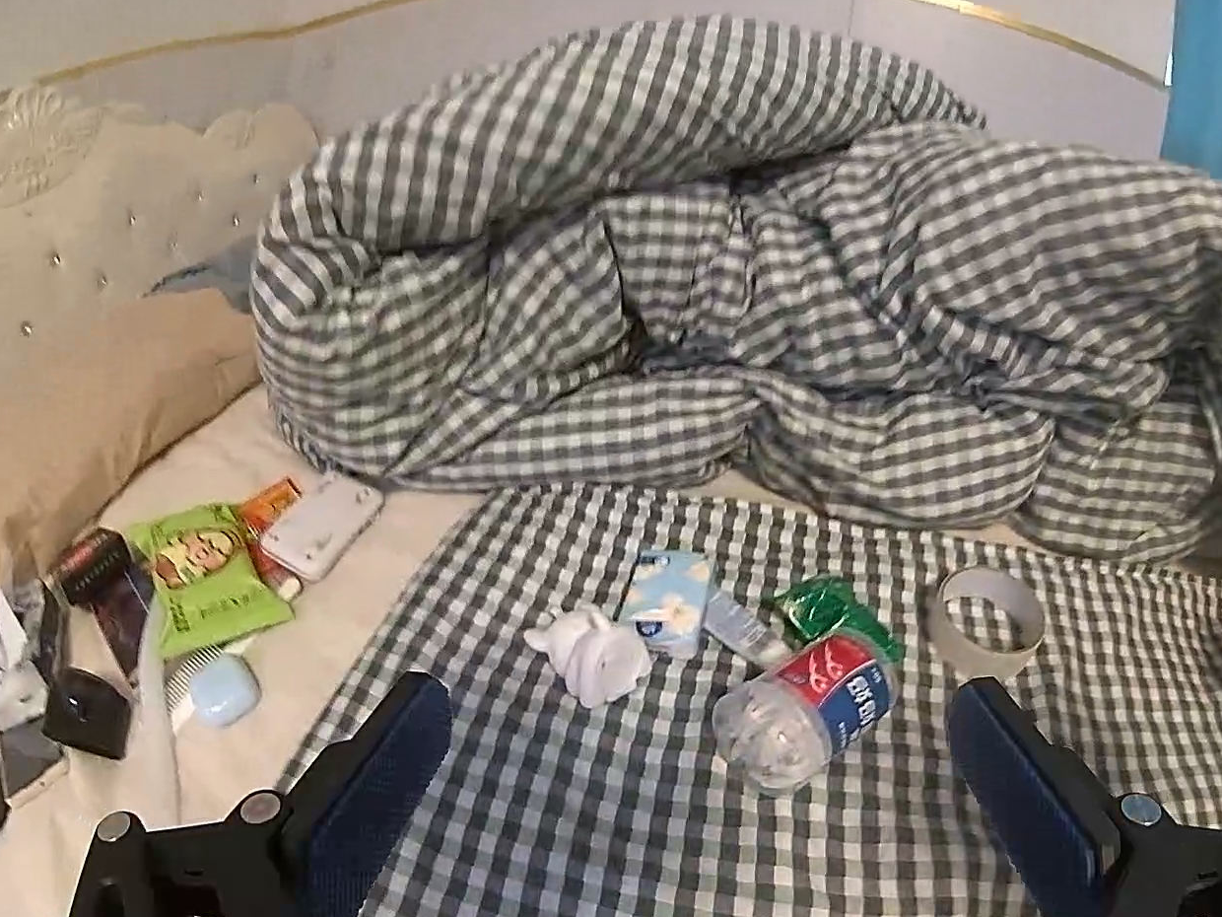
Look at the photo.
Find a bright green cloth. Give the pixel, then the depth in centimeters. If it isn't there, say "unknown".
unknown
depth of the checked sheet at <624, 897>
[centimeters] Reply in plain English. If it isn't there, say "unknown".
The checked sheet at <624, 897> sits about 24.6 cm away.
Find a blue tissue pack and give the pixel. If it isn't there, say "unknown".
<670, 603>
